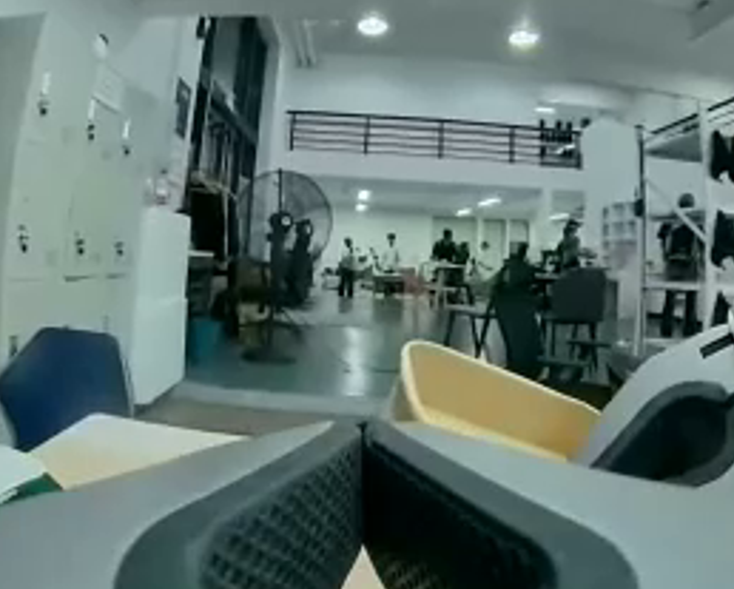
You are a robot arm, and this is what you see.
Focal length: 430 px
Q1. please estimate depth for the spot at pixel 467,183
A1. 15.4 feet.

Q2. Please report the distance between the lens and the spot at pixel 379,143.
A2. 15.1 feet.

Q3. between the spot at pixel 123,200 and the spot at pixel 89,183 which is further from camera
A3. The spot at pixel 123,200.

